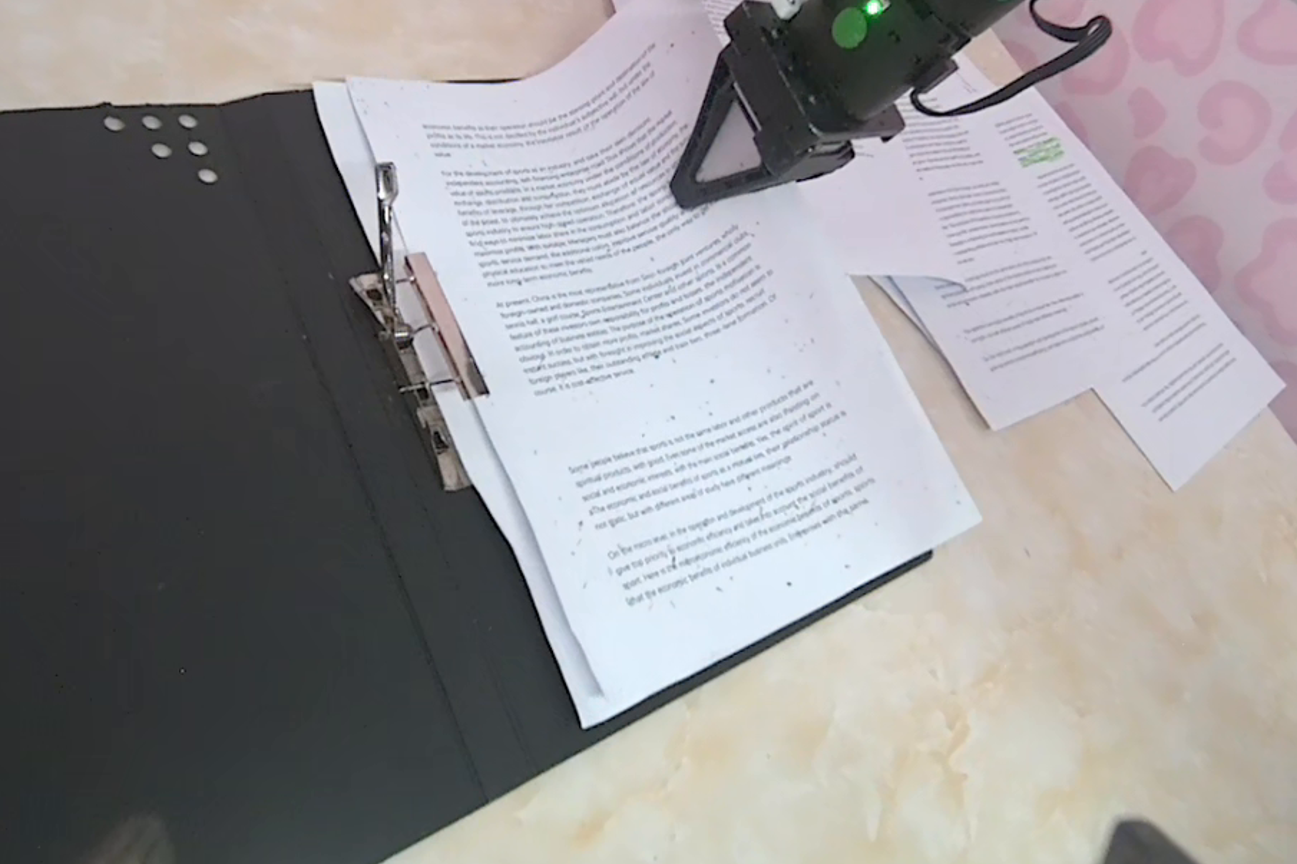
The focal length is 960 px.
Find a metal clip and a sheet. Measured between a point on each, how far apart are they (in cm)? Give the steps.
Metal clip: pixel (419, 330), depth ≈ 41.8 cm
Sheet: pixel (714, 443), depth ≈ 45.1 cm
Gap in the image plane ≈ 14.0 cm
Depth gap = 45.1 - 41.8 = 3.3 cm
Distance = √(gap in the image plane² + depth gap²) = √(14.0² + 3.3²) = 14.4 cm
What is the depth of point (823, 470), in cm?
47.2
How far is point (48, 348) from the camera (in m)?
0.35
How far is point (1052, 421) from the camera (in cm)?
57.4
